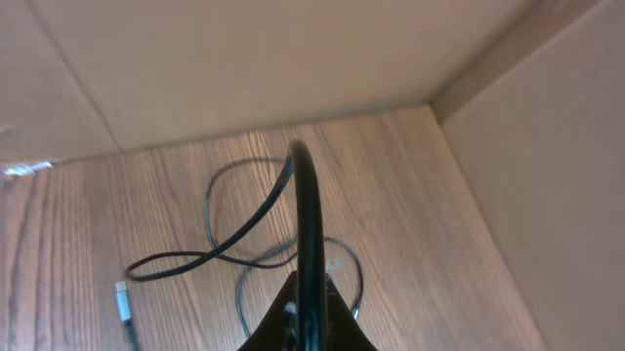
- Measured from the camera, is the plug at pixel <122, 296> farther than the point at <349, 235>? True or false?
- false
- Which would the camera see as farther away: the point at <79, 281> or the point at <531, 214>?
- The point at <531, 214> is farther.
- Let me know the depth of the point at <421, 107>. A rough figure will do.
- I'd estimate 0.71 m.
